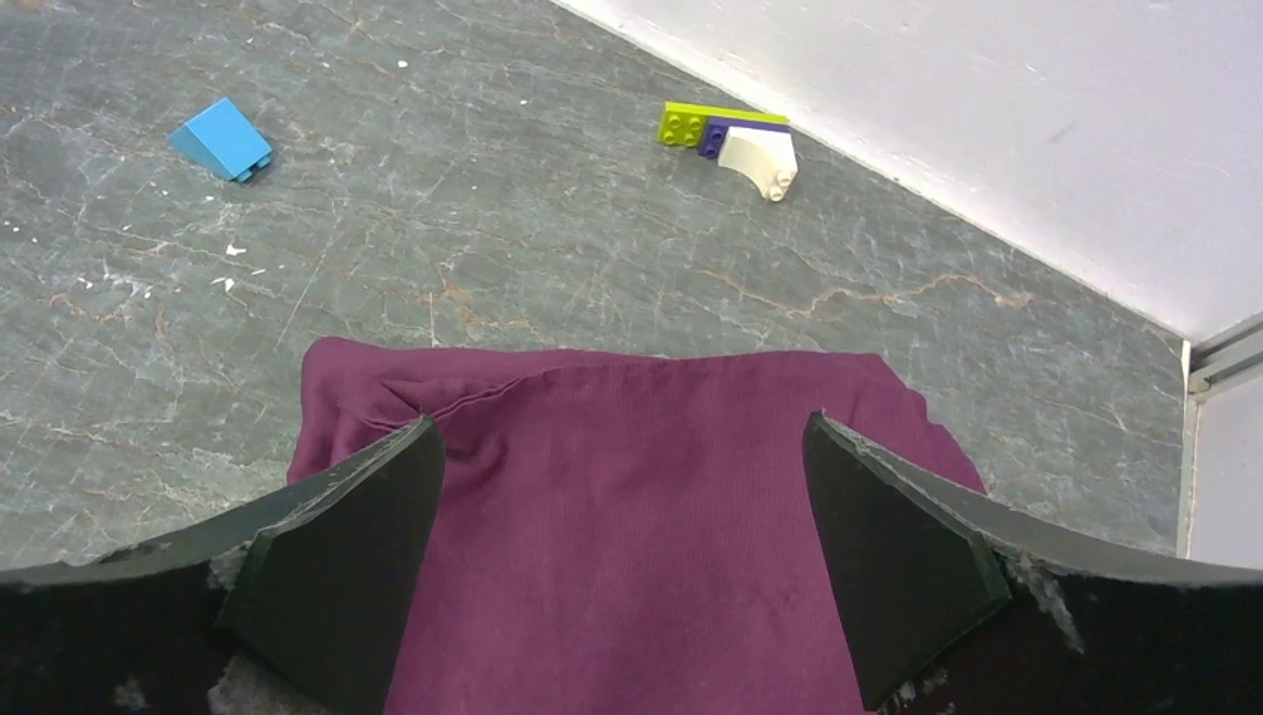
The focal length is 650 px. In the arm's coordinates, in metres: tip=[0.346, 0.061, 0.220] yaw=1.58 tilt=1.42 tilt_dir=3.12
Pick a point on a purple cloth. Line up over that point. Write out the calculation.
Purple cloth: at (624, 595)
Spot straight below the gripper: (558, 576)
Error right in the image ≈ 0.030 m
Error up in the image ≈ -0.007 m
Image right, in the arm's axes = (cos(yaw), sin(yaw)) = (cos(1.58), sin(1.58)) = (-0.009, 1.000)
Image up, in the arm's axes = (-sin(yaw), cos(yaw)) = (-1.000, -0.009)
Move = error right × image right + error up × image up = 0.030 × (-0.009, 1.000) + (-0.007) × (-1.000, -0.009) = (0.007, 0.030) m
Goal = tip + move = (0.346, 0.061) + (0.007, 0.030) = (0.353, 0.091) m
Distance to move = √(0.007² + 0.030²) = 0.031 m
Lined up already (within 0.02 m)? 0.031 ≥ 0.02, so no
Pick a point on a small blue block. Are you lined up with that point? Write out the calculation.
Small blue block: at (717, 122)
Spot straight below the gripper: (558, 576)
Error right in the image ≈ 0.101 m
Error up in the image ≈ 0.334 m
Image right, in the arm's axes = (cos(yaw), sin(yaw)) = (cos(1.58), sin(1.58)) = (-0.009, 1.000)
Image up, in the arm's axes = (-sin(yaw), cos(yaw)) = (-1.000, -0.009)
Move = error right × image right + error up × image up = 0.101 × (-0.009, 1.000) + 0.334 × (-1.000, -0.009) = (-0.335, 0.098) m
Goal = tip + move = (0.346, 0.061) + (-0.335, 0.098) = (0.011, 0.159) m
Distance to move = √((-0.335)² + 0.098²) = 0.349 m
Lined up (within 0.02 m)? 0.349 ≥ 0.02, so no
